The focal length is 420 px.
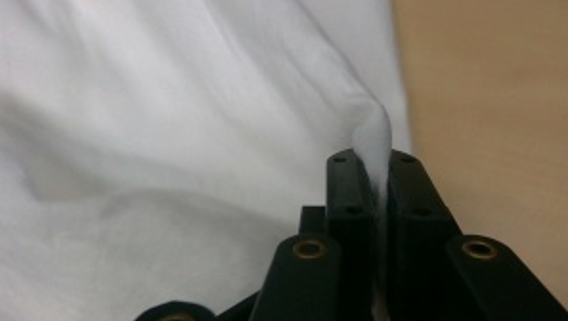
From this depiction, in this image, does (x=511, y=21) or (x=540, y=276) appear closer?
(x=540, y=276)

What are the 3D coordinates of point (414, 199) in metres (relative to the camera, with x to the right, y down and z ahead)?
(0.026, 0.008, 0.082)

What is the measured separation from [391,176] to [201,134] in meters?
0.128

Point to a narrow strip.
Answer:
(291, 88)

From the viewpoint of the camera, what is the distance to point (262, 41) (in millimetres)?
213

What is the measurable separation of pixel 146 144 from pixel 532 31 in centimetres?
20.8

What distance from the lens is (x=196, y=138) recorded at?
20.3cm

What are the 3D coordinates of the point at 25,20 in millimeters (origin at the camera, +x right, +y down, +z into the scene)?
(-140, -77, 243)

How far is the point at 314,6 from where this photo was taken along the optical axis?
228 millimetres

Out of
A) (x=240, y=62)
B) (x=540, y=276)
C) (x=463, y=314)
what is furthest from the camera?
(x=240, y=62)

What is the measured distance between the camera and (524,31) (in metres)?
0.211

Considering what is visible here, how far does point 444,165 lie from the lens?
174mm

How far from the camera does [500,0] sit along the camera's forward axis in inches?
8.87

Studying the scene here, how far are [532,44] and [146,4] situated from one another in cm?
20.7

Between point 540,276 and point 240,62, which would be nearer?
point 540,276

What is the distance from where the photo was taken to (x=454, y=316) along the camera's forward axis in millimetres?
67

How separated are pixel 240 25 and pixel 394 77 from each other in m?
0.084

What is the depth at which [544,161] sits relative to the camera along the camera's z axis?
170mm
